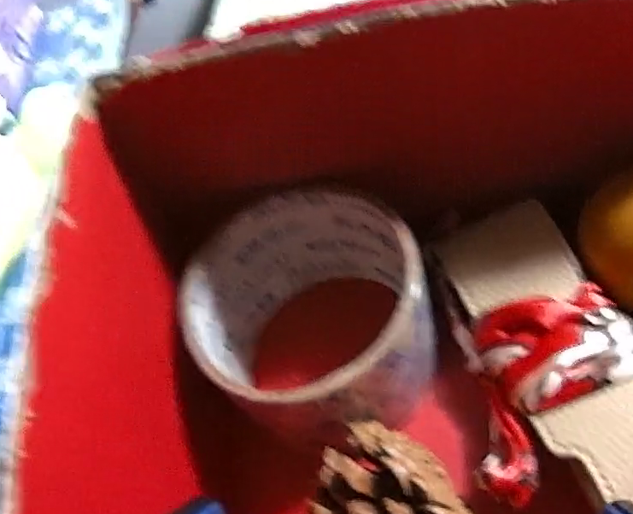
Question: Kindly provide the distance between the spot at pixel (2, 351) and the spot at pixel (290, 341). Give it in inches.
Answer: Around 7.2 in.

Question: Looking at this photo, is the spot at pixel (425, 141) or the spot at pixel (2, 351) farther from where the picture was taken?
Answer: The spot at pixel (2, 351).

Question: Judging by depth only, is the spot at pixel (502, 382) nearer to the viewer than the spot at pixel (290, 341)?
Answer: Yep.

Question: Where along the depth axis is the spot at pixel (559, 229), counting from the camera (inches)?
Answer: Around 9.2 in.

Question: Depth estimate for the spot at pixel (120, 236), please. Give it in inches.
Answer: Around 7.5 in.

